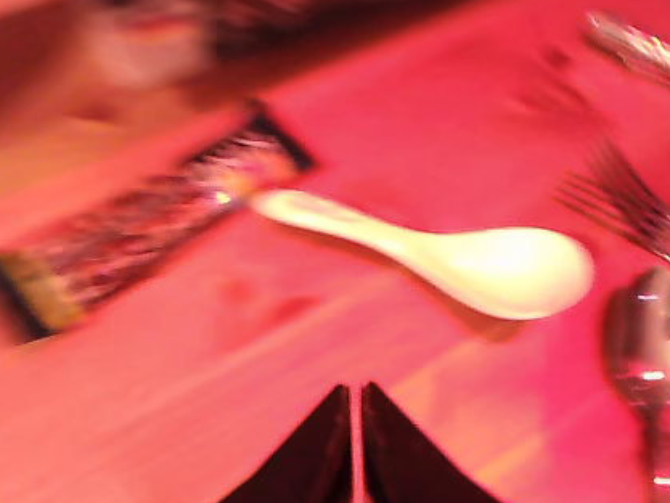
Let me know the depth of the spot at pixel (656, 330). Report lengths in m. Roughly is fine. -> 0.33 meters.
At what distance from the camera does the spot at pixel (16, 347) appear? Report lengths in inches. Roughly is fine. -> Roughly 12 inches.
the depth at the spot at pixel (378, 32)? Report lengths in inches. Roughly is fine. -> Close to 16 inches.
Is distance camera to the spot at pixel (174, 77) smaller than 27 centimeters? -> No.
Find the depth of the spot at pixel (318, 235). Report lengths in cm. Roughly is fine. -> That's 35 centimeters.
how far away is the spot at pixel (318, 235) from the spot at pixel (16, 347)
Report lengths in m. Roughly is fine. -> The distance is about 0.14 meters.
